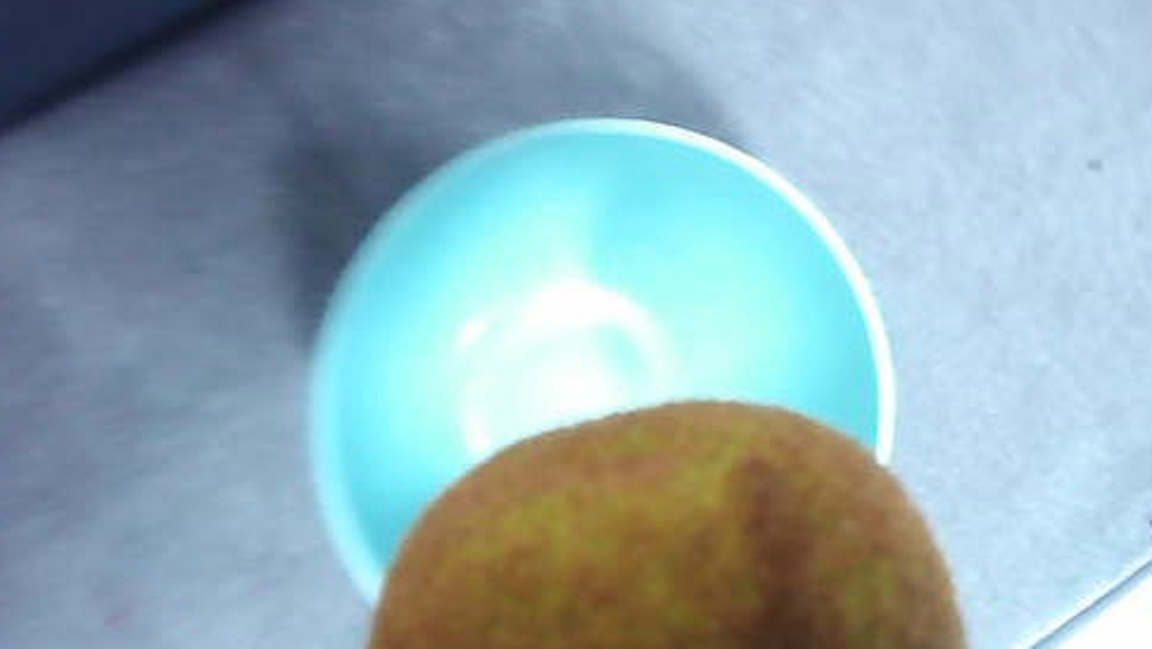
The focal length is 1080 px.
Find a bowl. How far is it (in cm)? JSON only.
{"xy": [445, 350], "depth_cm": 26.7}
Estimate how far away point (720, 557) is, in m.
0.082
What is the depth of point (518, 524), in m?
0.086
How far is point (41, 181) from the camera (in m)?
0.246
